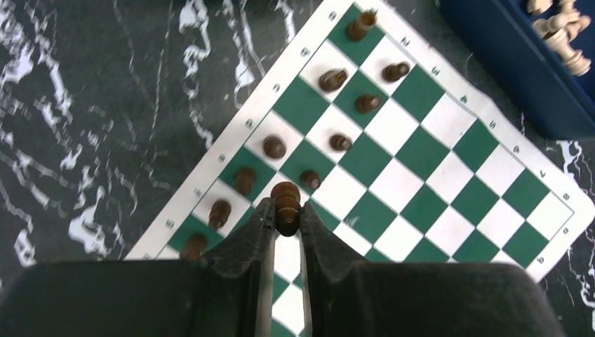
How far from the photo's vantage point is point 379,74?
0.847 feet

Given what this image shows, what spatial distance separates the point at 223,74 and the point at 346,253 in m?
0.21

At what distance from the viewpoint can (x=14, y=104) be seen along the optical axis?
236 millimetres

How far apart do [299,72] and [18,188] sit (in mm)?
250

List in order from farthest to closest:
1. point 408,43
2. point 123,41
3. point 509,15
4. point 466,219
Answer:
point 466,219 > point 408,43 > point 123,41 > point 509,15

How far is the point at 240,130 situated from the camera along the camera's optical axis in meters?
0.25

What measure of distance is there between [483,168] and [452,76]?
3.56 inches

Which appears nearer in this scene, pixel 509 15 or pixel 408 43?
pixel 509 15

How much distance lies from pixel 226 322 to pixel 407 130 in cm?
25.2

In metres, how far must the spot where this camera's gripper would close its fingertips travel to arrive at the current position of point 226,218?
0.10

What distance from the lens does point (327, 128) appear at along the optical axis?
261 millimetres

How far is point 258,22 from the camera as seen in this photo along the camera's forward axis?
244 mm

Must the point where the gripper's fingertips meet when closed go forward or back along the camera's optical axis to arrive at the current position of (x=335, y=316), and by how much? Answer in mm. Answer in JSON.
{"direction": "back", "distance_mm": 97}

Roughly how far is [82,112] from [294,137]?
173 mm

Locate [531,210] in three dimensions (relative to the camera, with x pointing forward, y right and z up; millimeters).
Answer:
(291, 233, -38)

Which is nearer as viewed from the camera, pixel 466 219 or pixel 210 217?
pixel 210 217

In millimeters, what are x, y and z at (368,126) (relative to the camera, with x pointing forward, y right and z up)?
(264, 67, 39)

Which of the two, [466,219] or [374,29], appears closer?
[374,29]

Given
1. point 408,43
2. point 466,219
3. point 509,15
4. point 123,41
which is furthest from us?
point 466,219

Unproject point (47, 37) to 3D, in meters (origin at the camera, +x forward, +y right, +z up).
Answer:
(0.232, -0.189, 0.103)

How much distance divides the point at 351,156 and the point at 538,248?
0.22m

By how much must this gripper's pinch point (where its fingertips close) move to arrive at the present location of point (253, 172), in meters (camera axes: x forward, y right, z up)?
(0.109, -0.030, 0.017)

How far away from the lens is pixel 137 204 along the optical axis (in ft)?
0.84

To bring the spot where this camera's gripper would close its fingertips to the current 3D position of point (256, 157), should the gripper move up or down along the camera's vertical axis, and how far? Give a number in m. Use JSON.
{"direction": "up", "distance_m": 0.029}

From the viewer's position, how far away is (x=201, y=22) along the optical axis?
0.24 meters

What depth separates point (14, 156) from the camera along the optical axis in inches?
9.50

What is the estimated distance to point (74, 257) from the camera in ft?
0.84
